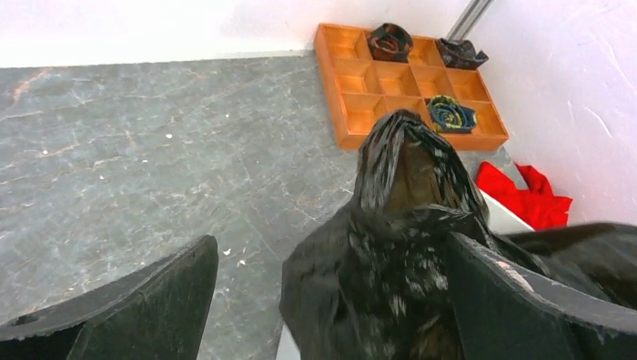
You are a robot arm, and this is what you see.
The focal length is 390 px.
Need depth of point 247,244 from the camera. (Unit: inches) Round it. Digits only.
22

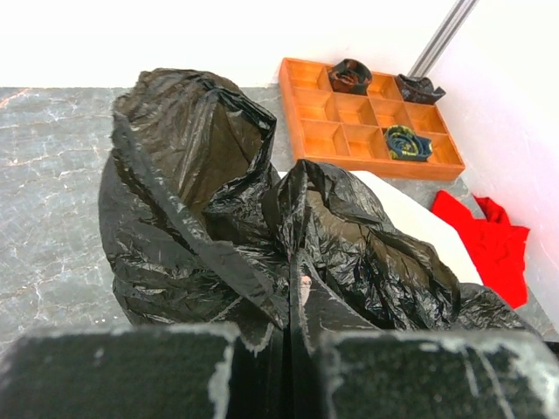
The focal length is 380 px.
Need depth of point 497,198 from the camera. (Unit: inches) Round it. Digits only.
30

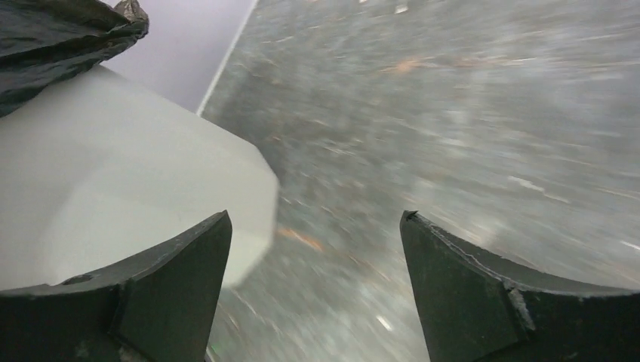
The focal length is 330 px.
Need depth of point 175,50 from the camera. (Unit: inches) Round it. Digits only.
19

